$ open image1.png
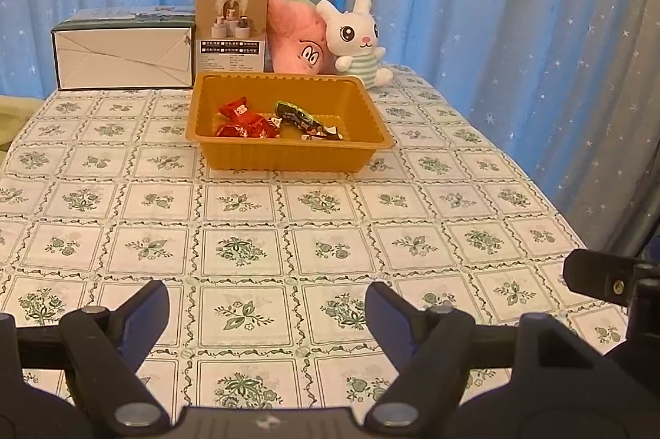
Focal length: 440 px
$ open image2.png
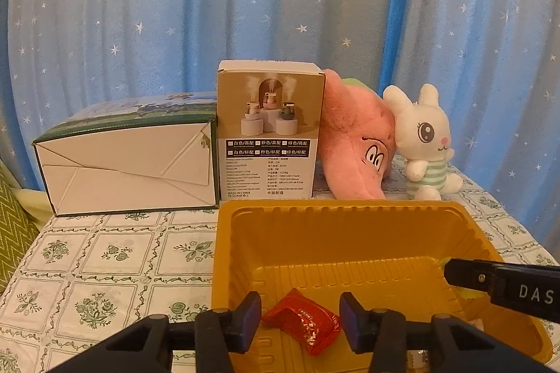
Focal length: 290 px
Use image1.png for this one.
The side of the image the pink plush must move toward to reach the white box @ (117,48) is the left.
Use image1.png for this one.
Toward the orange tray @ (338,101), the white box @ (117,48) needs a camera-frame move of 40.1 centimeters right, 11.3 centimeters down and 2.9 centimeters back.
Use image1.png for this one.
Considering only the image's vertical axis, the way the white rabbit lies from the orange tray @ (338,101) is up.
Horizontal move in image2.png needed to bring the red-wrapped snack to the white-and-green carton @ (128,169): left.
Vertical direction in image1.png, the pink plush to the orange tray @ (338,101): down.
